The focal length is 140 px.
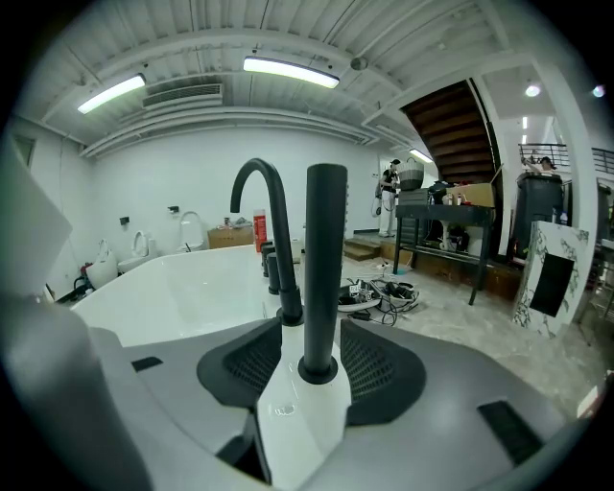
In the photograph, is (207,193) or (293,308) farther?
(207,193)

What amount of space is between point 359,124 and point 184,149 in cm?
509.5

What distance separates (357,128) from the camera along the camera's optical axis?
11.479 feet

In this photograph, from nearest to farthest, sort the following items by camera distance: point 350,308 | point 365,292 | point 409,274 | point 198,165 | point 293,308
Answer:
1. point 293,308
2. point 350,308
3. point 365,292
4. point 409,274
5. point 198,165

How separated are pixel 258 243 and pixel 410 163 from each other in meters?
3.352

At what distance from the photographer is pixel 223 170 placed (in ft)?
10.039

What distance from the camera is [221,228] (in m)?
2.393

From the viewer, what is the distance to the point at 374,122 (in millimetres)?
3297

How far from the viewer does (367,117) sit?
3.017 metres

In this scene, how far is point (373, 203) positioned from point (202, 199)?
528.7 cm

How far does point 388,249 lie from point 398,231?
3.501 ft

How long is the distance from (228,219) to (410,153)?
25.266ft

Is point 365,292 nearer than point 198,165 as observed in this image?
Yes

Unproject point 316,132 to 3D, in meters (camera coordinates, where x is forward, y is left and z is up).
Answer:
(3.747, -0.254, 3.320)

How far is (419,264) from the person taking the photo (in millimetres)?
2516

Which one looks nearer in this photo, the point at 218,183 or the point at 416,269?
the point at 416,269

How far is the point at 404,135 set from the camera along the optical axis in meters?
3.690

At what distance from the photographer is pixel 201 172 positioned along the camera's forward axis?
2.873 metres

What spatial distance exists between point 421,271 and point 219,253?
10.712ft

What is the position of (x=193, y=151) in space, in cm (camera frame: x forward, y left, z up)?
(268.1, 282.5, 225.8)

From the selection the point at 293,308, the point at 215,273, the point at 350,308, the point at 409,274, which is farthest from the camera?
the point at 409,274

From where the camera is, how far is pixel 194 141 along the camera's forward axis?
262.7cm

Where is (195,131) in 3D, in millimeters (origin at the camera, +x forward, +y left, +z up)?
(2571, 2846, 2825)
